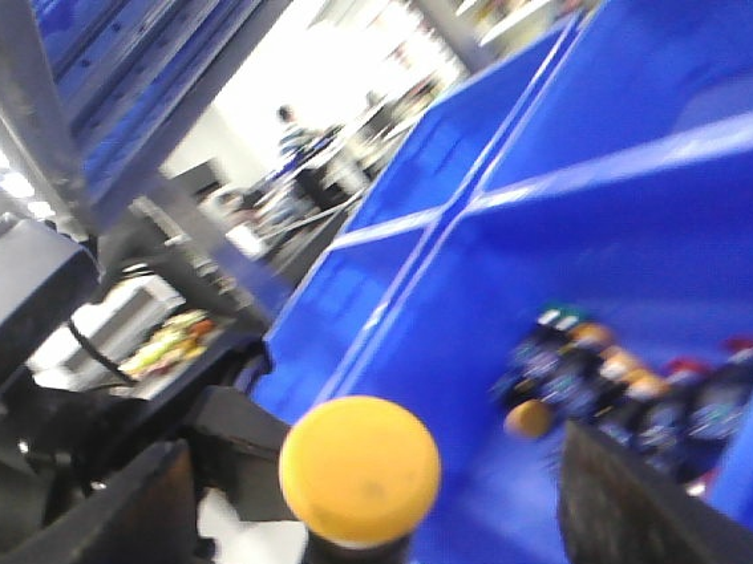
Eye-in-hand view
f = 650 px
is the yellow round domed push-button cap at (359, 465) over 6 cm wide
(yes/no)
no
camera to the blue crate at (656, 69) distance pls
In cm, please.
72.0 cm
